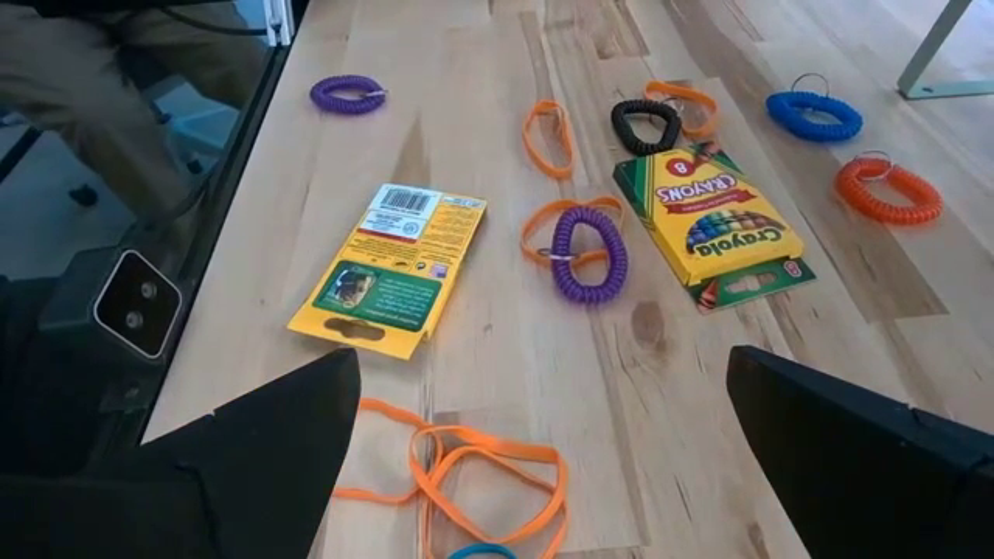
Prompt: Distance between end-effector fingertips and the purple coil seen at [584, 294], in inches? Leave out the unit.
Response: 6.2

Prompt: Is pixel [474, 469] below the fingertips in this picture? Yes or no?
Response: yes

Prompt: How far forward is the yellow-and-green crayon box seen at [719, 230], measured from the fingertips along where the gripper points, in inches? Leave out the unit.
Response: 7.0

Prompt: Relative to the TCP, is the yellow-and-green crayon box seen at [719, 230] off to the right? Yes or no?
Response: yes

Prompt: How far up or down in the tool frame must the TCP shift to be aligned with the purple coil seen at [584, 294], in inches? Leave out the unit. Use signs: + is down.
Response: 1.8

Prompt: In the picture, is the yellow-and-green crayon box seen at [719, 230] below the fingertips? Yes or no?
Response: no

